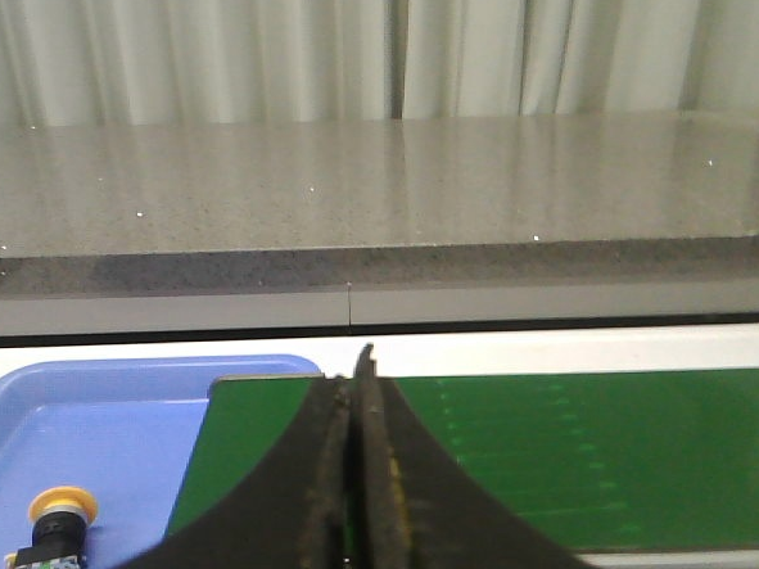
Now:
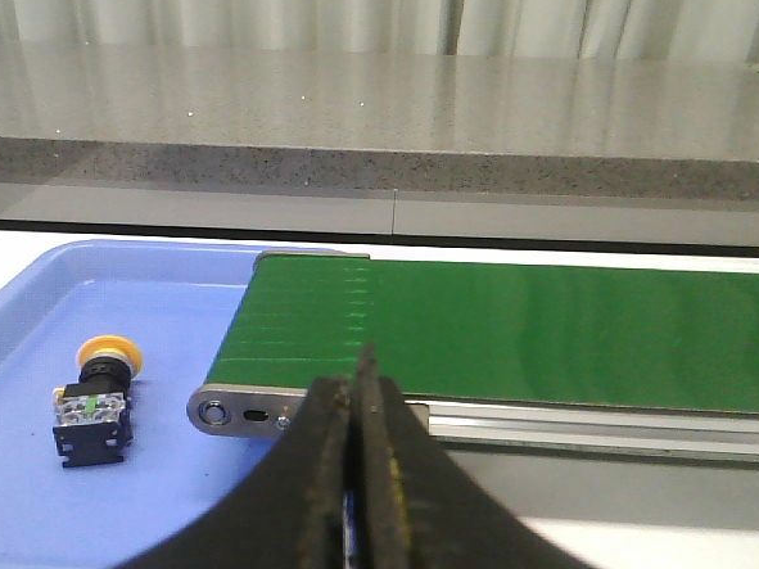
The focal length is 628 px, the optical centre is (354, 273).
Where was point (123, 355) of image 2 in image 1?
[78, 506]
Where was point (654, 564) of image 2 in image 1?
out of view
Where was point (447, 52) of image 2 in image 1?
[394, 115]
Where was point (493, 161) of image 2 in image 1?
[442, 250]
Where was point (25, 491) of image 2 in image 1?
out of view
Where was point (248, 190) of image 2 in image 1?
[202, 293]
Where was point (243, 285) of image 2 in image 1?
[203, 402]
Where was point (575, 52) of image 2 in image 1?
[517, 106]
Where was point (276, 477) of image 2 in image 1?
on the gripper
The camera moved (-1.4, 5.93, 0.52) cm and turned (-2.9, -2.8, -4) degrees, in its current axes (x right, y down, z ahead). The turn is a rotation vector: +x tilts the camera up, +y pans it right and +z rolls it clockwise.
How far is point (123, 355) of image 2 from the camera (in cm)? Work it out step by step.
Match in image 1: (78, 506)
Lens distortion: small
Without the rotation = (78, 506) rotated by (2.9, 2.8, 4) degrees = (104, 448)
Shift in y = 448 - 355 = 93 px
Pixels from centre = 448 - 273 = 175 px
Depth = (focal length × move down - pixels from centre × move ahead) / shift = (628 × 5.93 - 175 × 0.52) / 93 = (3724.04 - 91) / 93 = 3633.04 / 93 = 39.1 cm
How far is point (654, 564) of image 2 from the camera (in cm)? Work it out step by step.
Match in image 1: out of view, so can't triangulate
Depth ≈ 30.4 cm
